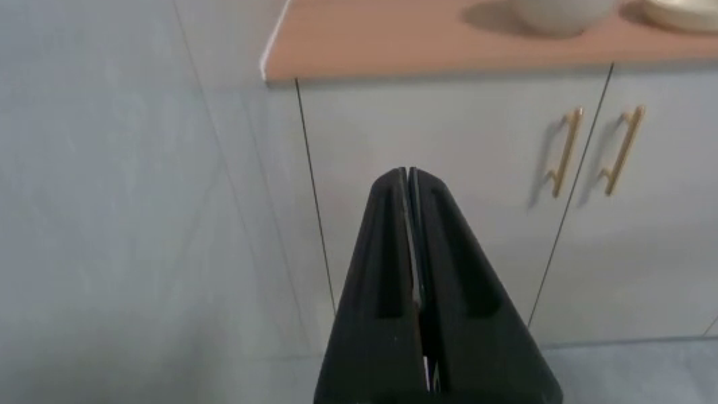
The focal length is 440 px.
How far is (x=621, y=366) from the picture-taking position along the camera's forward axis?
922 millimetres

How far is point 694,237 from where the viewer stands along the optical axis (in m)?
0.645

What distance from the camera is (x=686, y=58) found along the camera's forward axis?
480 millimetres

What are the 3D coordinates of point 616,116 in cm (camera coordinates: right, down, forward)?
(31.3, -10.4, 51.9)

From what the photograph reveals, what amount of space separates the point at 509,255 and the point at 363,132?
311 mm

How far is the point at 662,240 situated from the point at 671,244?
2.0cm

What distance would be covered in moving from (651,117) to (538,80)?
0.529 feet

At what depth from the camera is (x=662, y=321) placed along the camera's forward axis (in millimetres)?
772

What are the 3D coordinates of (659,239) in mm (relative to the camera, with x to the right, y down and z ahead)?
(461, 57, 648)

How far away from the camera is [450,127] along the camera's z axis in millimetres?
532

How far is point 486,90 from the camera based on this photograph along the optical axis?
19.68 inches

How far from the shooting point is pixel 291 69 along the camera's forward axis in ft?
1.660

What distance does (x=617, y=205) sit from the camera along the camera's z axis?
60.7cm

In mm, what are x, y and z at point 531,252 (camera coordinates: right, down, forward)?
(266, 78, 663)

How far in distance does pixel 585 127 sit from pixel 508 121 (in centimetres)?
9.8

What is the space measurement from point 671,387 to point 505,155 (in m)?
0.736

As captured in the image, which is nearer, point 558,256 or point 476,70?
point 476,70

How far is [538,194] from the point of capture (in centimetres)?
59.4

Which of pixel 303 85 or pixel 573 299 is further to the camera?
pixel 573 299

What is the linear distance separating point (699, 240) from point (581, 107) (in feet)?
1.122
